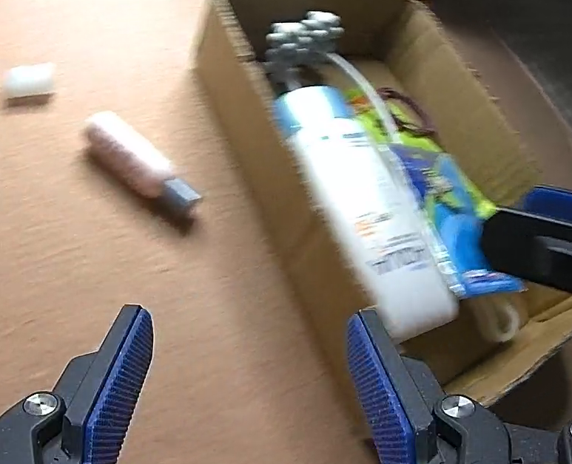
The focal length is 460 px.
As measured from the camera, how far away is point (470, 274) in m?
0.242

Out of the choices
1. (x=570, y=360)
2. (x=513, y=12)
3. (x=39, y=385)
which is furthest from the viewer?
(x=513, y=12)

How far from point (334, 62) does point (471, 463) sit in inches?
11.71

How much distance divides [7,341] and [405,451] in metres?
0.191

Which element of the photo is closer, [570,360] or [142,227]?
[142,227]

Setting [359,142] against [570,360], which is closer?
[359,142]

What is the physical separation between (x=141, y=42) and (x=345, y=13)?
0.156 meters

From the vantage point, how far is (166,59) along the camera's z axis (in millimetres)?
296

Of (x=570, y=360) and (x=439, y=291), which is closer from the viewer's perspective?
(x=439, y=291)

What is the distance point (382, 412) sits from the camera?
0.088 metres

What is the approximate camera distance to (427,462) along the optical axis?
0.233ft

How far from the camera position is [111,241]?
0.748ft

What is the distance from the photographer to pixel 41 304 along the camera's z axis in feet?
0.655

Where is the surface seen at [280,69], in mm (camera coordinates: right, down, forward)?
(-3, -111, 297)

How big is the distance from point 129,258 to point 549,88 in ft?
1.836

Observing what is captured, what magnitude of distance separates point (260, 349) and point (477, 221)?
0.159m

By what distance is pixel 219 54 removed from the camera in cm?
25.6

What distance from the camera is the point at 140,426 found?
194mm

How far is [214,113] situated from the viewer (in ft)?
0.949

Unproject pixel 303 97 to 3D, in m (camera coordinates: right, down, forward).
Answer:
(0.011, -0.079, 0.258)

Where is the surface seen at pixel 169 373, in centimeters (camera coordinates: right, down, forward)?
(-5.6, 7.0, 21.1)

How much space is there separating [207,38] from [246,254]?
13.9 centimetres

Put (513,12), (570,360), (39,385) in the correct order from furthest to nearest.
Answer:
(513,12)
(570,360)
(39,385)
